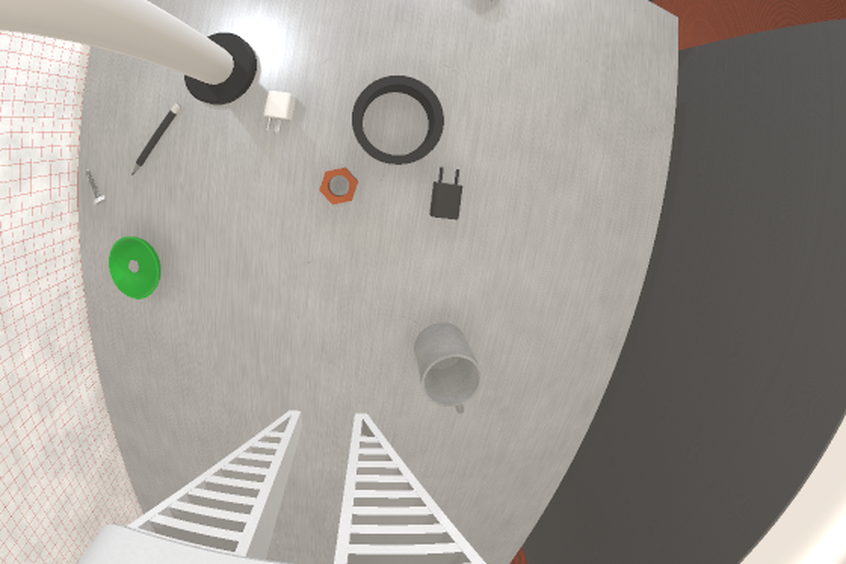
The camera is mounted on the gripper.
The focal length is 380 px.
Prompt: Determine the displacement, expressed in the gripper frame, that brings the fingertips to the plug at (278, 108). Use cm.
Response: The fingertips will meet the plug at (278, 108) after a gripper-frame move of 9.4 centimeters to the left, 17.1 centimeters up and 28.9 centimeters forward.

Prompt: Please say if the surface at (389, 298) is on the left or right of the tool.
Response: To line up with the surface at (389, 298), the gripper must shift right.

Prompt: Left or right: which way must the jaws travel to line up with the plug at (446, 198)?
Response: From the hand's current position, the plug at (446, 198) is to the right.

Prompt: Which side would I find the roll of tape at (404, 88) on relative to my fingers, left or right?
Response: Horizontally, the roll of tape is offset from the gripper to the right.

Prompt: distance gripper fingertips→the mug in cm?
Response: Distance from the claw tips to the mug is estimated at 37.6 centimeters.

Prompt: How far is the nut at (328, 191) displaced vertically from the end effector's aim, in the end effector frame in cm?
Response: To line the gripper up with the nut at (328, 191) in its own frame, it must move 7.6 centimeters up.

Prompt: Left of the end effector or right of it, where's the bowl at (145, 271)?
Response: In the photo, the bowl is found to the left of the gripper.

